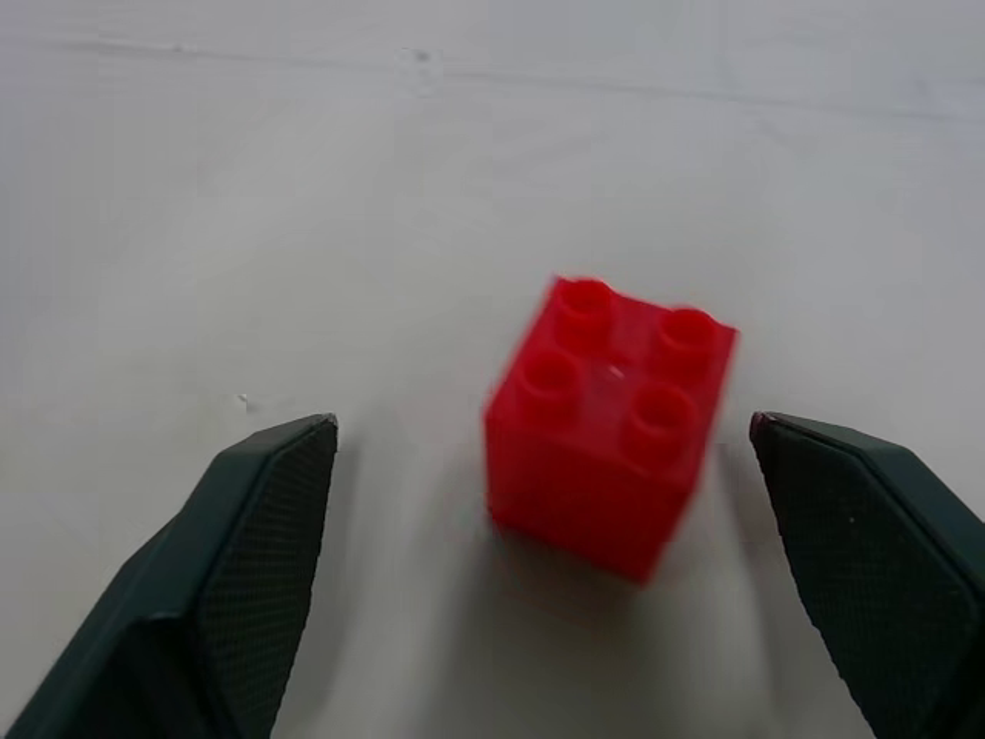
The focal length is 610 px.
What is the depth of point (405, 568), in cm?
10.0
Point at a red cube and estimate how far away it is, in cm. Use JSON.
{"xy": [611, 421], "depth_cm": 8.4}
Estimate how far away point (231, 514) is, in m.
0.064
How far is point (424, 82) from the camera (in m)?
0.206
